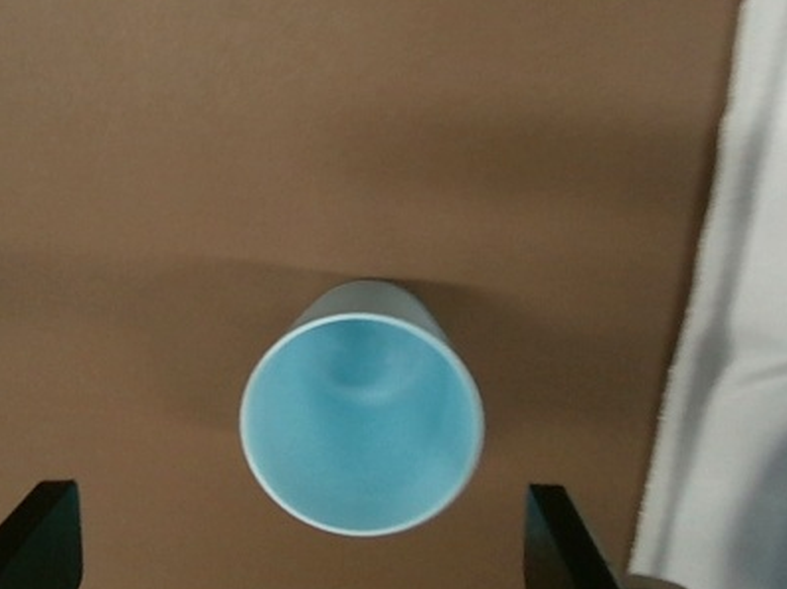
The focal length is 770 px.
What is the remaining forward travel for the fingers to reach the cup at (362, 425)?
Answer:
0.149 m
Relative to the gripper, is the cup at (362, 425) on the left? Write 1 for yes and 0 for no.
Answer:
0
